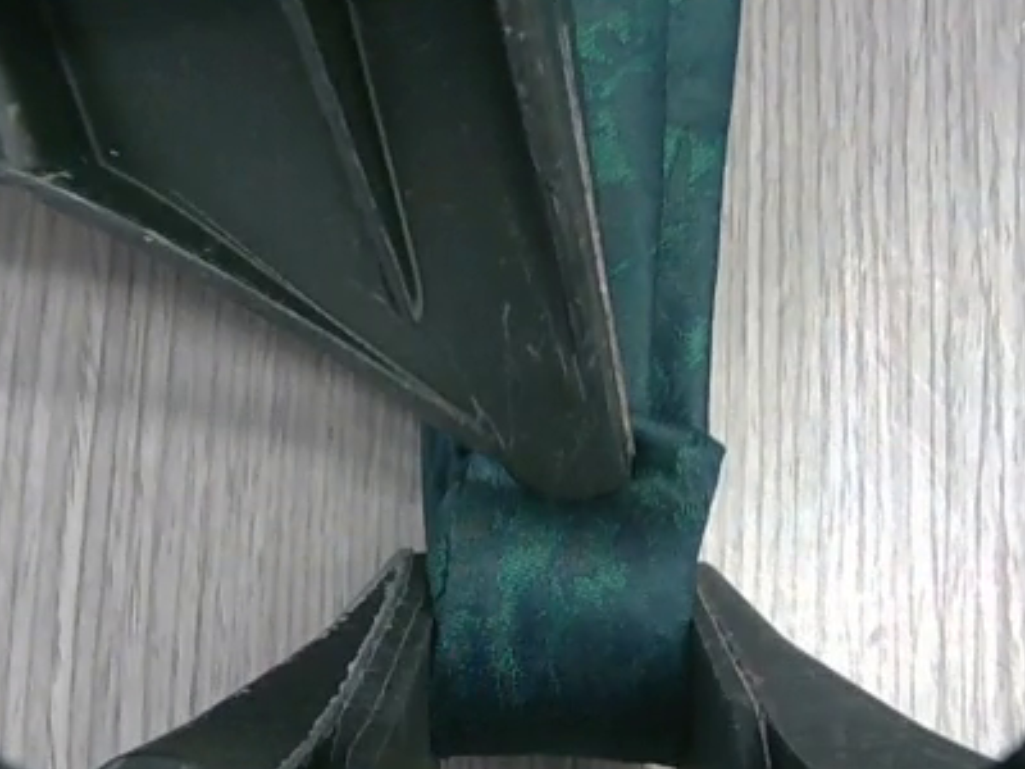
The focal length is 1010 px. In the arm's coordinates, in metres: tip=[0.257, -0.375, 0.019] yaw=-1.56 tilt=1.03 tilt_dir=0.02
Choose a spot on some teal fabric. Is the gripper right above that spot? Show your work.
Teal fabric: pixel (565, 601)
Where the gripper would land: (558, 582)
Offset right in the picture ≈ 0.002 m
Offset up in the picture ≈ -0.003 m
Picture right, in the arm's axes = (cos(yaw), sin(yaw)) = (cos(-1.56), sin(-1.56)) = (0.011, -1.000)
Picture up, in the arm's axes = (-sin(yaw), cos(yaw)) = (1.000, 0.011)
Move = offset right × picture right + offset up × picture up = 0.002 × (0.011, -1.000) + (-0.003) × (1.000, 0.011) = (-0.003, -0.002) m
Target = tip + move = (0.257, -0.375) + (-0.003, -0.002) = (0.254, -0.377) m
Distance to move = √((-0.003)² + (-0.002)²) = 0.004 m
Lined up (within 0.02 m)? 0.004 < 0.02, so yes
